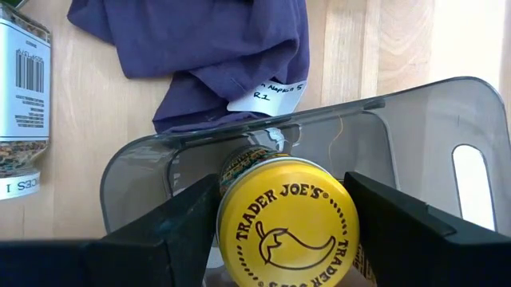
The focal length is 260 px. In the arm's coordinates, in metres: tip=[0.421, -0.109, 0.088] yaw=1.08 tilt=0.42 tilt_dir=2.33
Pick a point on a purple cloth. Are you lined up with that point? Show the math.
Purple cloth: at (231, 43)
Going straight down, the gripper lands at: (277, 186)
Gap right in the image ≈ -0.017 m
Gap up in the image ≈ 0.081 m
Image right, in the arm's axes = (cos(yaw), sin(yaw)) = (cos(1.08), sin(1.08)) = (0.471, 0.882)
Image up, in the arm's axes = (-sin(yaw), cos(yaw)) = (-0.882, 0.471)
Move = gap right × image right + gap up × image up = -0.017 × (0.471, 0.882) + 0.081 × (-0.882, 0.471) = (-0.079, 0.023) m
New position = tip + move = (0.421, -0.109) + (-0.079, 0.023) = (0.342, -0.086) m
Distance to move = √((-0.079)² + 0.023²) = 0.082 m
Lined up (within 0.02 m)? 0.082 ≥ 0.02, so no
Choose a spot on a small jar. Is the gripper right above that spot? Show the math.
Small jar: at (25, 44)
Going straight down, the gripper lands at: (277, 186)
Gap right in the image ≈ -0.137 m
Gap up in the image ≈ 0.078 m
Image right, in the arm's axes = (cos(yaw), sin(yaw)) = (cos(1.08), sin(1.08)) = (0.471, 0.882)
Image up, in the arm's axes = (-sin(yaw), cos(yaw)) = (-0.882, 0.471)
Move = gap right × image right + gap up × image up = -0.137 × (0.471, 0.882) + 0.078 × (-0.882, 0.471) = (-0.133, -0.084) m
New position = tip + move = (0.421, -0.109) + (-0.133, -0.084) = (0.288, -0.193) m
Distance to move = √((-0.133)² + (-0.084)²) = 0.157 m
Lined up (within 0.02 m)? 0.157 ≥ 0.02, so no
